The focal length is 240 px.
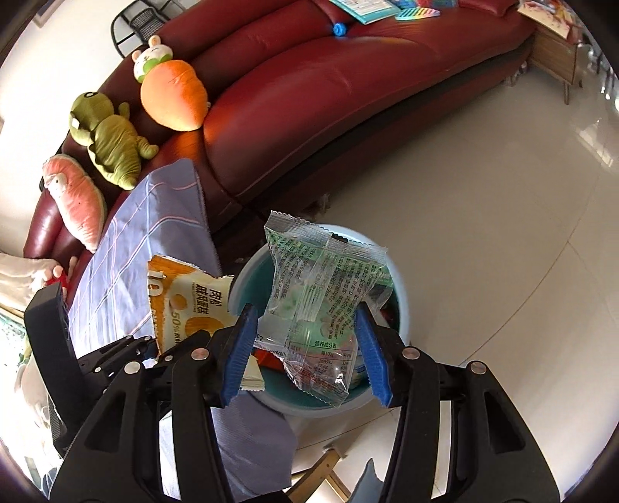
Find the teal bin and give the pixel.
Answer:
(399,293)

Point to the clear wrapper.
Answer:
(321, 293)

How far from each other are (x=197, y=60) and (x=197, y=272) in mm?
967

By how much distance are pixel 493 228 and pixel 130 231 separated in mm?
983

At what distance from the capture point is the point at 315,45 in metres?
0.609

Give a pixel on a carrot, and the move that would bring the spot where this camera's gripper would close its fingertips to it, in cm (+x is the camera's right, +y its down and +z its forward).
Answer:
[172,99], offset (-46.8, -56.6, 49.1)

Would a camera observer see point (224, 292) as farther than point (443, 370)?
Yes

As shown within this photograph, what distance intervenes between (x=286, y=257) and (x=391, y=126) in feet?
2.090

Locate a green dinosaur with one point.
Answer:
[110, 143]

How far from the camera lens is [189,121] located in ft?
2.276

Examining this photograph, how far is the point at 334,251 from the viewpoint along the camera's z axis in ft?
0.440

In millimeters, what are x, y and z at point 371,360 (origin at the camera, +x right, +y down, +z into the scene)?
(26, 43, 83)

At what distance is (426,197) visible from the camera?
69.2cm

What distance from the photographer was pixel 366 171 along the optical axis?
0.818 meters

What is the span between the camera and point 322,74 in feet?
1.590

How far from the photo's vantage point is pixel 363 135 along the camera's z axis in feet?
1.900

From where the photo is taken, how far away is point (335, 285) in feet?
0.434

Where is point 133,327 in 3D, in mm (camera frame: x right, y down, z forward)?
(-280, 127, 299)

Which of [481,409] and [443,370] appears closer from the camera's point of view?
[481,409]

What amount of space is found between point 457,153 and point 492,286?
49.3cm

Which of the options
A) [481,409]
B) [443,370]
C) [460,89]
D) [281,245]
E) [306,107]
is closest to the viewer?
[481,409]
